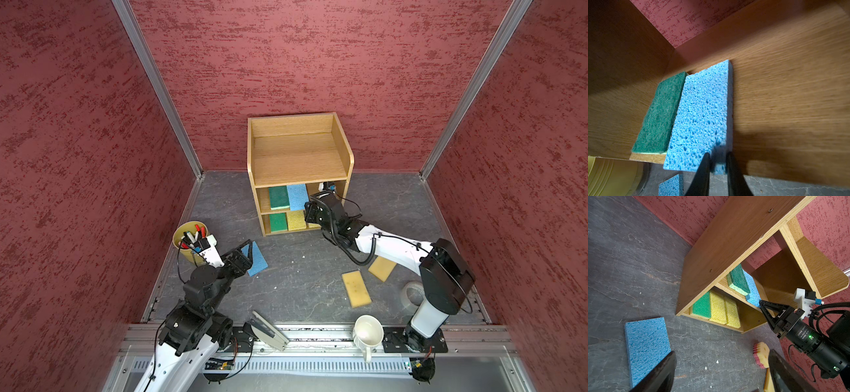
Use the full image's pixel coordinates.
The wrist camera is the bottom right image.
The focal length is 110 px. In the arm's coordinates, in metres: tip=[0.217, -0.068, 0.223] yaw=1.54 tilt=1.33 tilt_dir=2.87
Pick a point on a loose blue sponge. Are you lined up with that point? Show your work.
Loose blue sponge: pixel (646, 347)
Where the gripper would land if it went straight down: (639, 386)
Gap right in the picture ≈ -0.019 m, after correcting for the viewing angle (in raw pixels, the point is right of the landing spot)
Gap up in the picture ≈ 0.057 m
Picture right, in the arm's axes = (cos(yaw), sin(yaw)) = (cos(1.54), sin(1.54)) = (0.031, 1.000)
Picture up, in the arm's axes = (-sin(yaw), cos(yaw)) = (-1.000, 0.031)
Move = gap right × picture right + gap up × picture up = -0.019 × (0.031, 1.000) + 0.057 × (-1.000, 0.031) = (-0.058, -0.017) m
New position = tip + move = (0.217, -0.068) + (-0.058, -0.017) = (0.159, -0.085) m
Distance to move = √((-0.058)² + (-0.017)²) = 0.060 m
Lined up (within 0.02 m)? 0.060 ≥ 0.02, so no
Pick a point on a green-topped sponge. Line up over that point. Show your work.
Green-topped sponge: pixel (702, 305)
Where the gripper would land if it went straight down: (639, 386)
Gap right in the picture ≈ 0.085 m
Gap up in the picture ≈ 0.203 m
Picture right, in the arm's axes = (cos(yaw), sin(yaw)) = (cos(1.54), sin(1.54)) = (0.031, 1.000)
Picture up, in the arm's axes = (-sin(yaw), cos(yaw)) = (-1.000, 0.031)
Move = gap right × picture right + gap up × picture up = 0.085 × (0.031, 1.000) + 0.203 × (-1.000, 0.031) = (-0.200, 0.091) m
New position = tip + move = (0.217, -0.068) + (-0.200, 0.091) = (0.017, 0.023) m
Distance to move = √((-0.200)² + 0.091²) = 0.220 m
Lined up before the move (within 0.02 m)? 0.220 ≥ 0.02, so no
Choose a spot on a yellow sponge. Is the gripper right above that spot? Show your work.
Yellow sponge: pixel (718, 307)
Where the gripper would land if it went straight down: (639, 386)
Gap right in the picture ≈ 0.157 m
Gap up in the picture ≈ 0.229 m
Picture right, in the arm's axes = (cos(yaw), sin(yaw)) = (cos(1.54), sin(1.54)) = (0.031, 1.000)
Picture up, in the arm's axes = (-sin(yaw), cos(yaw)) = (-1.000, 0.031)
Move = gap right × picture right + gap up × picture up = 0.157 × (0.031, 1.000) + 0.229 × (-1.000, 0.031) = (-0.224, 0.164) m
New position = tip + move = (0.217, -0.068) + (-0.224, 0.164) = (-0.007, 0.096) m
Distance to move = √((-0.224)² + 0.164²) = 0.278 m
Lined up (within 0.02 m)? 0.278 ≥ 0.02, so no
